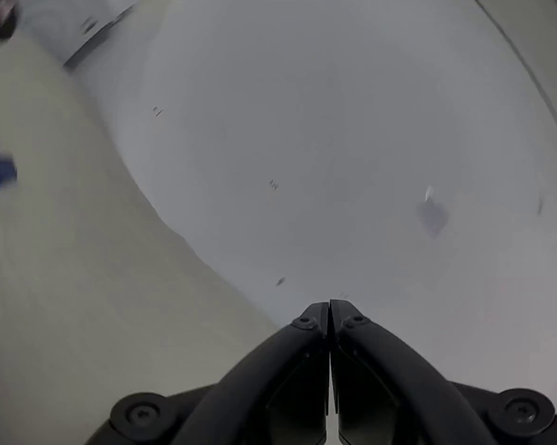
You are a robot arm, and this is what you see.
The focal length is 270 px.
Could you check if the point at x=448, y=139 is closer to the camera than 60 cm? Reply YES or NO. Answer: NO
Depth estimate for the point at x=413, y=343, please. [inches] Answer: Approximately 51.7 in
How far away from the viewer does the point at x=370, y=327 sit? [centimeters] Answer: Approximately 8.2 cm
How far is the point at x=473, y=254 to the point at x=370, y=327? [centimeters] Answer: Approximately 168.8 cm
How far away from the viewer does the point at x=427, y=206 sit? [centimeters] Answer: Approximately 127.0 cm
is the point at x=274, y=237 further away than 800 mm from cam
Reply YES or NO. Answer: YES
